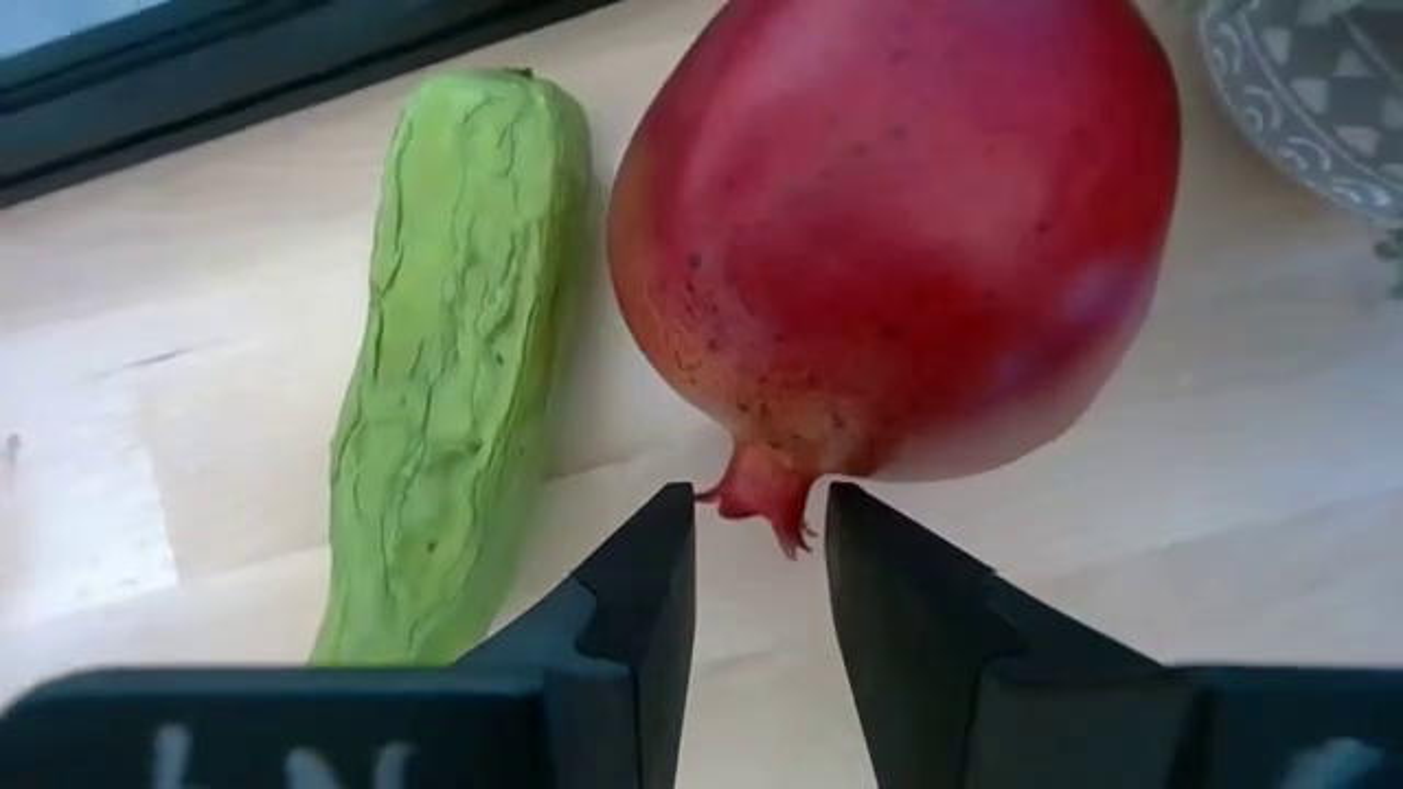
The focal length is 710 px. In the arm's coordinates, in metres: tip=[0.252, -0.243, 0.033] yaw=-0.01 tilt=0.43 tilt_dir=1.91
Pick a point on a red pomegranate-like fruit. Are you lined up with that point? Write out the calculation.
Red pomegranate-like fruit: at (899, 231)
Going straight down, the gripper lands at: (766, 509)
Error right in the picture ≈ 0.017 m
Error up in the picture ≈ 0.034 m
Picture right, in the arm's axes = (cos(yaw), sin(yaw)) = (cos(-0.01), sin(-0.01)) = (1.000, -0.010)
Picture up, in the arm's axes = (-sin(yaw), cos(yaw)) = (0.010, 1.000)
Move = error right × picture right + error up × picture up = 0.017 × (1.000, -0.010) + 0.034 × (0.010, 1.000) = (0.017, 0.034) m
New position = tip + move = (0.252, -0.243) + (0.017, 0.034) = (0.269, -0.209) m
Length of the move = √(0.017² + 0.034²) = 0.038 m
Lined up (within 0.02 m)? 0.038 ≥ 0.02, so no
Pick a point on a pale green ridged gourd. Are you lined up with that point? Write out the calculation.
Pale green ridged gourd: at (448, 349)
Going straight down, the gripper lands at: (766, 509)
Error right in the picture ≈ -0.057 m
Error up in the picture ≈ 0.026 m
Picture right, in the arm's axes = (cos(yaw), sin(yaw)) = (cos(-0.01), sin(-0.01)) = (1.000, -0.010)
Picture up, in the arm's axes = (-sin(yaw), cos(yaw)) = (0.010, 1.000)
Move = error right × picture right + error up × picture up = -0.057 × (1.000, -0.010) + 0.026 × (0.010, 1.000) = (-0.057, 0.027) m
New position = tip + move = (0.252, -0.243) + (-0.057, 0.027) = (0.195, -0.216) m
Length of the move = √((-0.057)² + 0.027²) = 0.063 m
Lined up (within 0.02 m)? 0.063 ≥ 0.02, so no
